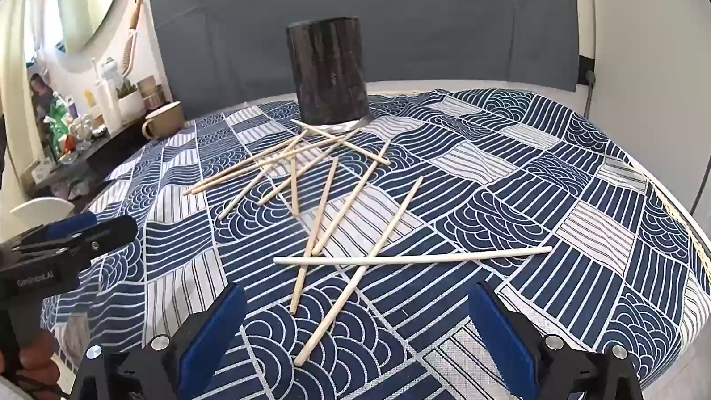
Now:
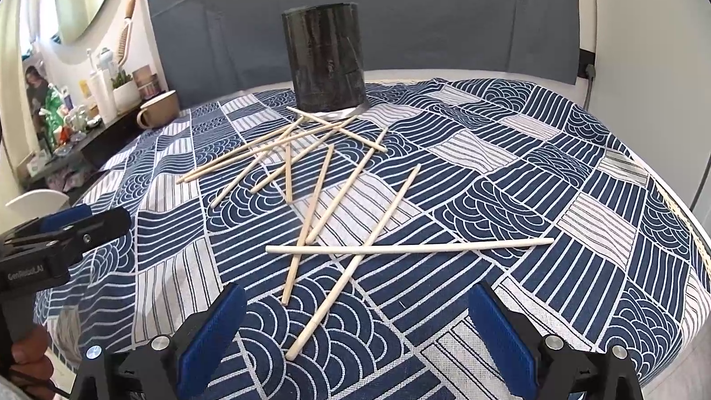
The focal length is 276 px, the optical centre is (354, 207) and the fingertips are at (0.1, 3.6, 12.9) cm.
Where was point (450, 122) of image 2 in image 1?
[451, 133]
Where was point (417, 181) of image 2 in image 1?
[419, 193]
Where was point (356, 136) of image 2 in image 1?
[359, 149]
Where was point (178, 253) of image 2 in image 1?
[187, 264]
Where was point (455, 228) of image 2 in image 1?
[455, 239]
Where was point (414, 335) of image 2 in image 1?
[416, 342]
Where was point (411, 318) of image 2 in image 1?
[413, 325]
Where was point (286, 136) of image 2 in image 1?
[291, 149]
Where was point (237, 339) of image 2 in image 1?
[247, 346]
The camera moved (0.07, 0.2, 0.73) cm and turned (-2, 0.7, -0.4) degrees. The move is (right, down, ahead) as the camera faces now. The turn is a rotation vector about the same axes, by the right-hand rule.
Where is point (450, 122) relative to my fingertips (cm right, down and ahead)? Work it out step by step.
Match in image 1: (451, 133)
Lens distortion: small
With the camera's turn undone = (451, 133) rotated by (2, -0.7, 0.4) degrees = (449, 124)
Parallax in y = 124 - 122 = 2 px, too small to triangulate
Depth: about 31.2 cm
Right of the camera: about 11.8 cm
Down from the camera: about -10.4 cm
Offset = (right, down, depth) - fingertips = (11.8, -10.4, 31.2) - (0.1, 3.6, 12.9) = (11.7, -14.0, 18.3) cm
Between the fingers? no
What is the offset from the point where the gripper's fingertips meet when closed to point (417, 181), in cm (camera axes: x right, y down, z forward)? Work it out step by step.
Match in image 1: (419, 193)
Lens distortion: small
With the camera's turn undone = (419, 193) rotated by (2, -0.7, 0.4) degrees = (416, 184)
Parallax in y = 184 - 181 = 3 px, too small to triangulate
Depth: about 23.2 cm
Right of the camera = (x - centre x) * depth / focal length = (417 - 354) * 23.2 / 276 = 5.3 cm
Down from the camera = (y - centre y) * depth / focal length = (181 - 207) * 23.2 / 276 = -2.2 cm
Offset = (right, down, depth) - fingertips = (5.3, -2.2, 23.2) - (0.1, 3.6, 12.9) = (5.2, -5.8, 10.3) cm
Between the fingers? no
